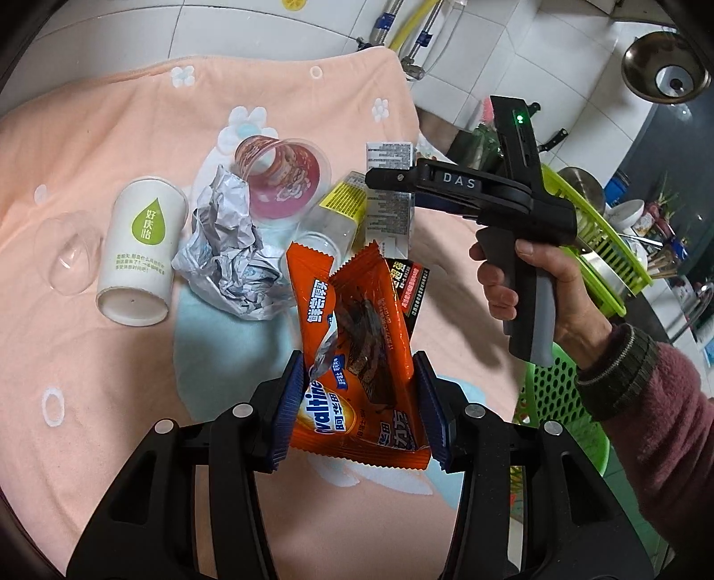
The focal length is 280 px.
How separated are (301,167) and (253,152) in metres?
0.065

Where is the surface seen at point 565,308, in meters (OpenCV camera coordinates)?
(0.159, 0.016, 0.168)

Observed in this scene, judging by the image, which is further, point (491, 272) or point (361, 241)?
point (361, 241)

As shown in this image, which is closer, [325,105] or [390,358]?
[390,358]

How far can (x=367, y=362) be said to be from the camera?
0.120m

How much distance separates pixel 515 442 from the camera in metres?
0.066

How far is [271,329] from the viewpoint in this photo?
188mm

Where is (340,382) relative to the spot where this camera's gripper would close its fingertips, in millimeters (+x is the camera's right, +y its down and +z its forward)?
(-8, 10, -6)

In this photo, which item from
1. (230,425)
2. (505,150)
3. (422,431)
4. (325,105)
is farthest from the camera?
(325,105)

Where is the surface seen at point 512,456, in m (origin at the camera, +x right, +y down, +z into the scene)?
(0.047, 0.052, 0.063)

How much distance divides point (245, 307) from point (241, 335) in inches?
1.01

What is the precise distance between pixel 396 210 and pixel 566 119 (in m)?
0.840

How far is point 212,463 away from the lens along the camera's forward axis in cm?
5.2

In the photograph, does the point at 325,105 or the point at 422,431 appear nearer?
the point at 422,431

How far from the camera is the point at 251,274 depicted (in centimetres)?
17.2

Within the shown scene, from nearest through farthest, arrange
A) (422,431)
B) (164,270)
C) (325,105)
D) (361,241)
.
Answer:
(422,431) → (164,270) → (361,241) → (325,105)

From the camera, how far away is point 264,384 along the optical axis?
0.093 metres

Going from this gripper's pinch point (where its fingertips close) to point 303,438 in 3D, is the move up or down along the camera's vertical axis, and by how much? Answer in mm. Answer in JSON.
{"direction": "down", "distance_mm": 28}

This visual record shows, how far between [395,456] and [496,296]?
14.1 centimetres

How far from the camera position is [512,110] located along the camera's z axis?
0.153m

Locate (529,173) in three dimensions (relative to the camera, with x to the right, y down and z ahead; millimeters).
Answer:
(121, -82, 156)

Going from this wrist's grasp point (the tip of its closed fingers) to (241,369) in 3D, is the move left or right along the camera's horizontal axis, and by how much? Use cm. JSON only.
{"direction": "left", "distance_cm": 7.5}

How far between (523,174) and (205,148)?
36.6cm

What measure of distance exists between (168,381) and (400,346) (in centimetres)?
14.1

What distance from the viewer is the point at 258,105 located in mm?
324

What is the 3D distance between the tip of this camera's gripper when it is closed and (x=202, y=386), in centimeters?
9.9

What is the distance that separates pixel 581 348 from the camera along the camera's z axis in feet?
0.570
